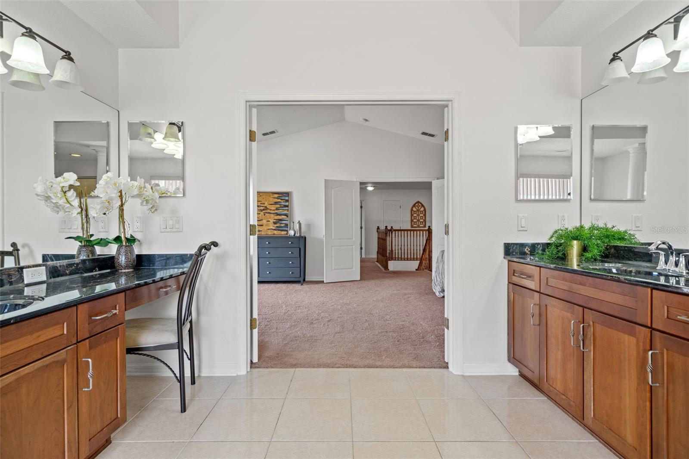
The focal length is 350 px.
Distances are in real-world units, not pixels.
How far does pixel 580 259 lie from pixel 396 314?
253cm

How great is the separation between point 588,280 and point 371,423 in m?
1.39

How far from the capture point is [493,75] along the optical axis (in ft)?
8.62

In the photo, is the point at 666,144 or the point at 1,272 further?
the point at 666,144

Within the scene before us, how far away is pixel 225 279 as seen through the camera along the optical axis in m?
2.63

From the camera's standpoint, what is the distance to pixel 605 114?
2451 millimetres

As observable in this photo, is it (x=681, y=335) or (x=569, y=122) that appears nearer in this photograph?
(x=681, y=335)

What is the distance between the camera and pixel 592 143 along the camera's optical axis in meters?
2.57

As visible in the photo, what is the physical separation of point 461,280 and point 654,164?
134cm

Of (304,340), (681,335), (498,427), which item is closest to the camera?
(681,335)

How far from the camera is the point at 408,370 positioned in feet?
8.87

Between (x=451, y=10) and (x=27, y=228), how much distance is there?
3030mm

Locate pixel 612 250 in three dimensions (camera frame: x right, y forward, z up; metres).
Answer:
(1.80, 2.37, -0.14)

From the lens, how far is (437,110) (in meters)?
5.33

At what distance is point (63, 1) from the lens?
2.12 meters

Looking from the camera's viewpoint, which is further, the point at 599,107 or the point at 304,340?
the point at 304,340

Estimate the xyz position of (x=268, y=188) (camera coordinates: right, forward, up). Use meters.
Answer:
(-1.57, 7.33, 0.85)

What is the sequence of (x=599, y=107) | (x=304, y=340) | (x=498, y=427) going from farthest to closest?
(x=304, y=340), (x=599, y=107), (x=498, y=427)

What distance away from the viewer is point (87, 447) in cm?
153

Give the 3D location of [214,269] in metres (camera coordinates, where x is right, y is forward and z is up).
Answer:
(-0.97, 2.63, -0.30)

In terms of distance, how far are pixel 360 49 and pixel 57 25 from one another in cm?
190

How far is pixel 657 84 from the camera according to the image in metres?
2.04

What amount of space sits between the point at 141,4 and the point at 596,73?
306cm
